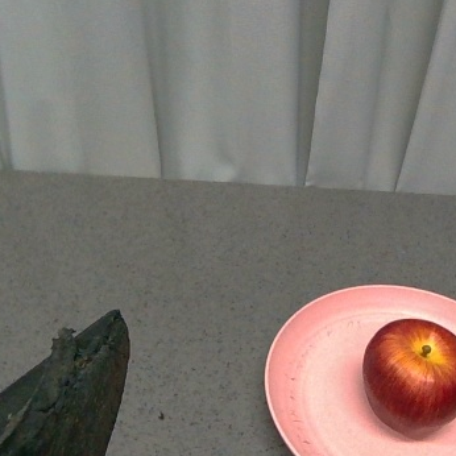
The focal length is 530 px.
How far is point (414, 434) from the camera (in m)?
0.381
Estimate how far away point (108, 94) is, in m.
0.665
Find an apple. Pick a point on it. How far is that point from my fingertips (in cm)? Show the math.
Where the fingertips would meet: pixel (347, 330), depth ≈ 10.2 cm
Apple: pixel (417, 374), depth ≈ 36.5 cm
Forward = object depth - fingertip depth = 36.5 - 10.2 = 26.3 cm
Right of the fingertips ≈ 7.5 cm
Down from the fingertips ≈ 7.9 cm
Total distance = √(forward² + right² + down²) = √(26.3² + 7.5² + 7.9²) = 28.5 cm
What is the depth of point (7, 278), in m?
0.535
